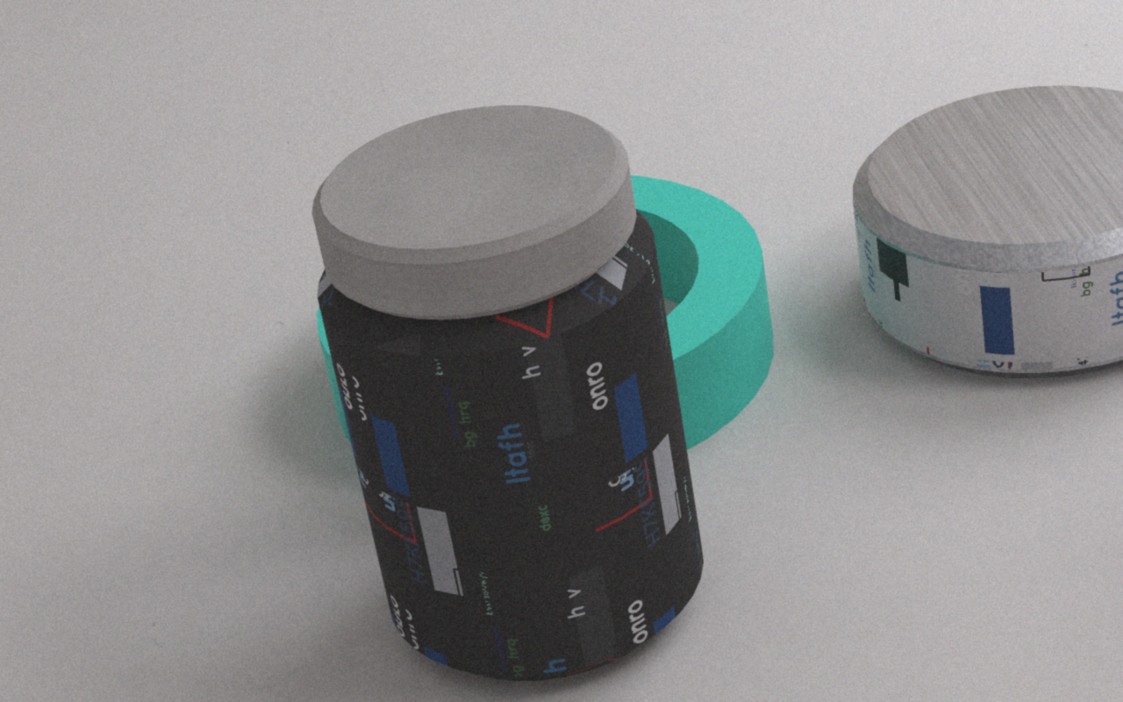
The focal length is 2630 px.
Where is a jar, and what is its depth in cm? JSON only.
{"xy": [509, 390], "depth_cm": 48.5}
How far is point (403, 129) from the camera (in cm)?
52.0
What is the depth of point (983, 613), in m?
0.524
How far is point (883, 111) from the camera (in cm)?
71.8
